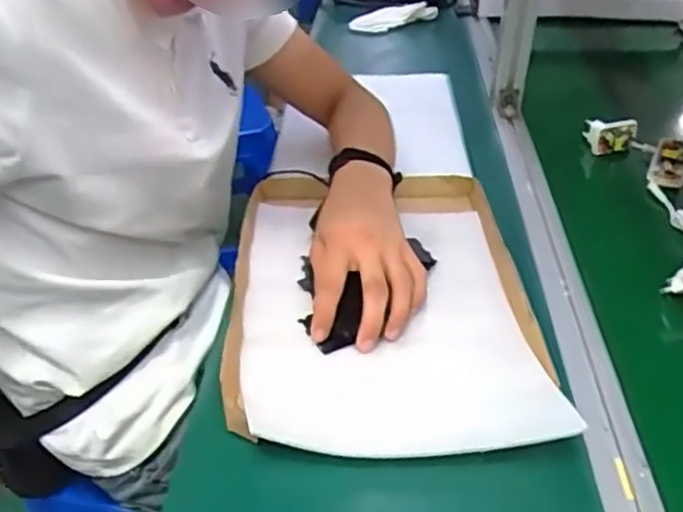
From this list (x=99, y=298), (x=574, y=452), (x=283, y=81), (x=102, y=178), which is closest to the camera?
(x=574, y=452)

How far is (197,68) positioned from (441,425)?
0.430 m

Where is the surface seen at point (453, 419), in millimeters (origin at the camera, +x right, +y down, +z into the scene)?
(80, 118, 498)

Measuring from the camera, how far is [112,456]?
0.692 metres

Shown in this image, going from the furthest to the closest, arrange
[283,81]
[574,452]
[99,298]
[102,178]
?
[283,81]
[99,298]
[102,178]
[574,452]

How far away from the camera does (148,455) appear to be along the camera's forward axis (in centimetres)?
69.5

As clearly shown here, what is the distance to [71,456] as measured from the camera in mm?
705

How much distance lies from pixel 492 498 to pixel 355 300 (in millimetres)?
193

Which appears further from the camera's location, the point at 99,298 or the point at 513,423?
the point at 99,298

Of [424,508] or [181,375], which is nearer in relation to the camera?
[424,508]

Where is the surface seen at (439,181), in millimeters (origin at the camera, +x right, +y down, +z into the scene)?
(113, -85, 799)

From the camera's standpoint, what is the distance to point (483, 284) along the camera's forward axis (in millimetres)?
631

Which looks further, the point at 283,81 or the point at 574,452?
the point at 283,81

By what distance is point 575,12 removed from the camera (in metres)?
1.438

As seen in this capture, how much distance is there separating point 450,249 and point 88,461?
1.399 feet

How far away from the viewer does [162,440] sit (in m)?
0.695

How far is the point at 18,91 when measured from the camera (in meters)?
0.488

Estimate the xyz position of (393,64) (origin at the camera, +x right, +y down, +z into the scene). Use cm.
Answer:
(9.7, -35.6, 128.6)

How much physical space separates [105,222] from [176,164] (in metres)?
0.084

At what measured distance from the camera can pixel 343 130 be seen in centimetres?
89.3

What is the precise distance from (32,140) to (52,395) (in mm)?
274

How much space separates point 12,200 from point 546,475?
47.0cm

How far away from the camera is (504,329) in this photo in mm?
567
